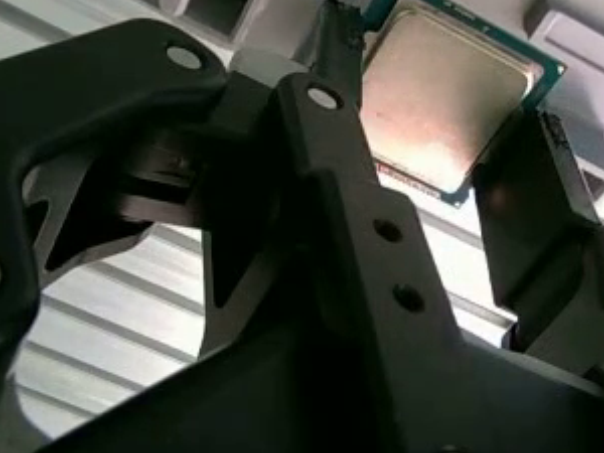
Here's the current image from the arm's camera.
- how far is the spot at pixel x=411, y=343 from the spot at pixel x=586, y=107 in real life
I need it in m. Tell me briefly.
- It comes to 0.304 m.
- So how far away from us is the spot at pixel x=63, y=305 in this picture? I need it in m. Tell me briefly.
- Looks like 0.467 m.
- distance camera the spot at pixel x=470, y=317
I need it in m. Tell me briefly.
- It's 0.442 m away.
- Depth estimate for the spot at pixel x=516, y=73, please. I need it in m. Tell me briefly.
- The camera is 0.146 m from the spot at pixel x=516, y=73.
- Is the spot at pixel x=586, y=107 less than 0.4 m out from the lens? (yes/no)
- yes
- Guess how far the spot at pixel x=592, y=139 is from the lens. I need it in m. Tell me briefly.
- Estimated at 0.340 m.
- How much distance separates the camera from the spot at pixel x=538, y=29? I need it in m. Tell me briefly.
- Its depth is about 0.315 m.
